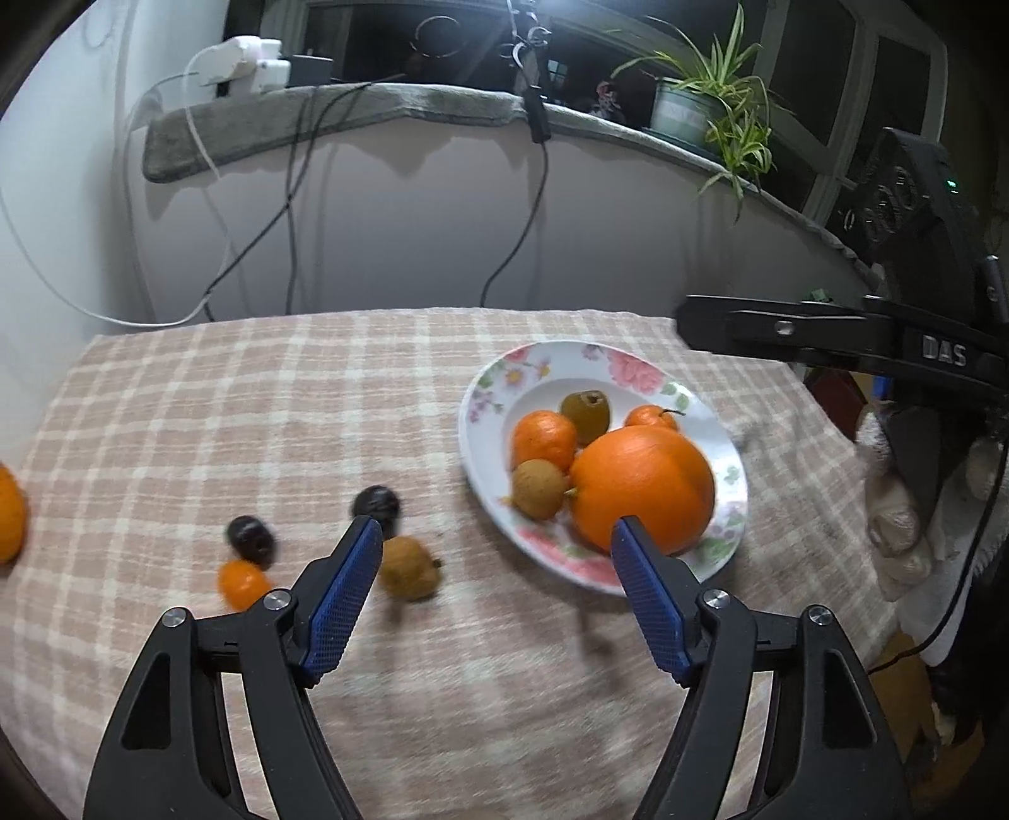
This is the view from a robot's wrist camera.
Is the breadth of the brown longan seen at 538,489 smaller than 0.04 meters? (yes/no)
yes

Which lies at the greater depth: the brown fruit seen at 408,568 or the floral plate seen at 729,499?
the floral plate

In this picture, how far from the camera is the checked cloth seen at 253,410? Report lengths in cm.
21.2 centimeters

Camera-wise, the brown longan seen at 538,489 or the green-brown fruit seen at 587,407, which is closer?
the brown longan

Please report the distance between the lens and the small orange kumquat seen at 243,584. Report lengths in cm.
12.9 centimeters

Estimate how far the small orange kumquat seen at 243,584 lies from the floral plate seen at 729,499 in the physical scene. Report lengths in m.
0.258 meters

